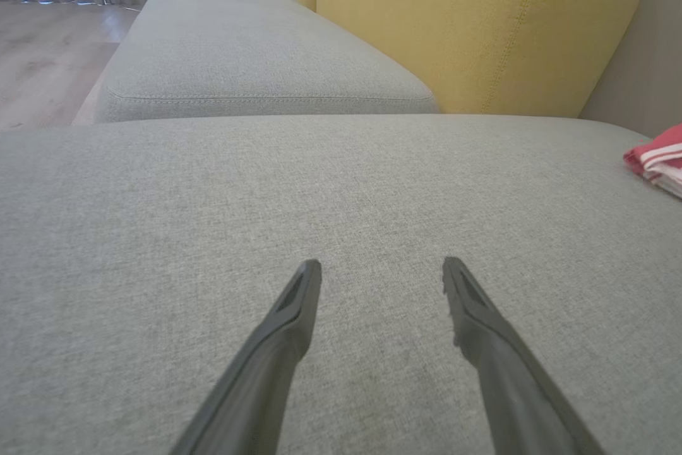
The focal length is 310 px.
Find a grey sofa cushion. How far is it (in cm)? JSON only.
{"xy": [218, 57], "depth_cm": 45.7}
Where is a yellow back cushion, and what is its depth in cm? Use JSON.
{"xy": [508, 55], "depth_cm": 51.8}
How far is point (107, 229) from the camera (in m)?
0.15
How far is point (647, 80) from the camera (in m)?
0.57
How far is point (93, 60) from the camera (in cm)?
139.0
